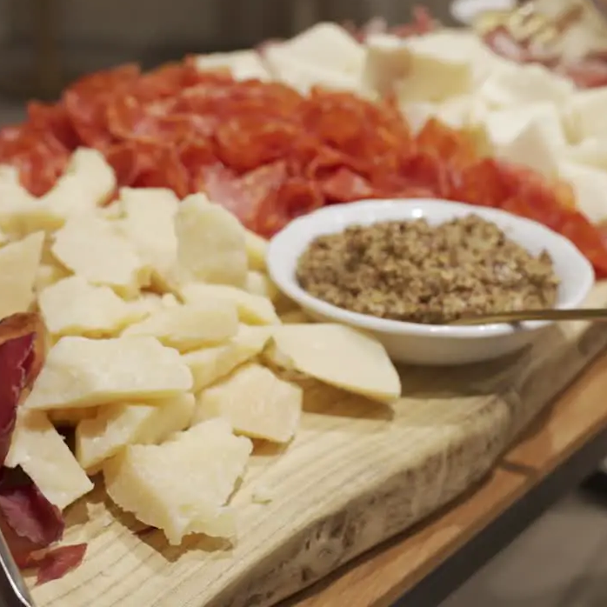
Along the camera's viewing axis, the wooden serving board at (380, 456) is 25 in out.
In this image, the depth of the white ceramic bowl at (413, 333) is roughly 26 in.
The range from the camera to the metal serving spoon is 25 in.
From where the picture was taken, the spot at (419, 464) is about 25 in away.
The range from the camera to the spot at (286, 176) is 31 in.
